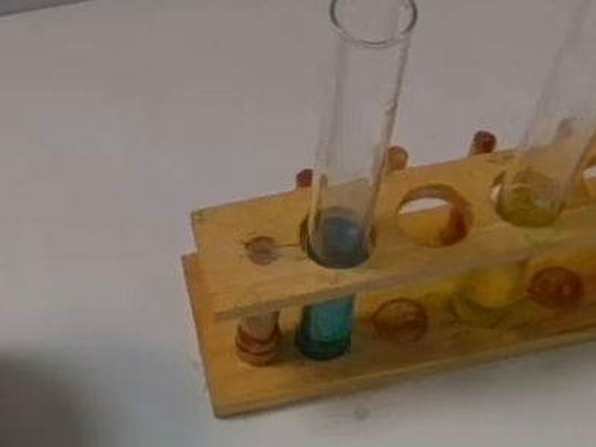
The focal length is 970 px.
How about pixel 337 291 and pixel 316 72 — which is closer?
pixel 337 291

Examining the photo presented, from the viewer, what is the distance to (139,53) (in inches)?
17.65

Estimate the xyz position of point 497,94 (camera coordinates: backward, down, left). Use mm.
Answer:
(-440, -57, -88)

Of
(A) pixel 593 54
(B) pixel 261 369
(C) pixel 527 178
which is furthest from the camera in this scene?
(B) pixel 261 369

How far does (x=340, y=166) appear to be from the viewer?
0.821ft

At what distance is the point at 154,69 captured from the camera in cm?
44.4

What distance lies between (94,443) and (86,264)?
7.6cm

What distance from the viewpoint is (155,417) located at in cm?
35.3

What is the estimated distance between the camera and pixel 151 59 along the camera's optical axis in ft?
1.467

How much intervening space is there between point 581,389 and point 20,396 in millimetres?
208

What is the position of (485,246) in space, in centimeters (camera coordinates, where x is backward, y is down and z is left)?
(-29.1, 0.7, -5.5)

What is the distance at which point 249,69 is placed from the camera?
0.445 metres

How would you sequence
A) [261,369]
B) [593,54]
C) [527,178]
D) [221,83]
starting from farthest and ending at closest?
[221,83]
[261,369]
[527,178]
[593,54]

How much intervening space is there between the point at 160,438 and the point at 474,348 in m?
0.119

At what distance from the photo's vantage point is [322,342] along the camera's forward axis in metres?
0.342

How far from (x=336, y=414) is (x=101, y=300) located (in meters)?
0.102

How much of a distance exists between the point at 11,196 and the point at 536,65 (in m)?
0.241

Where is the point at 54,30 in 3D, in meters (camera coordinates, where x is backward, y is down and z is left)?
(-0.455, -0.091, 0.116)

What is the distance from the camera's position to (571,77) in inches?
9.40

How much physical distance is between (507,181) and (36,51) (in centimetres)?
25.3

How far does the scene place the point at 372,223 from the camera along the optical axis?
280 mm

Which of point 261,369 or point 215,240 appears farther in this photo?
point 261,369

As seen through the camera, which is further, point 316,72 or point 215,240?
point 316,72
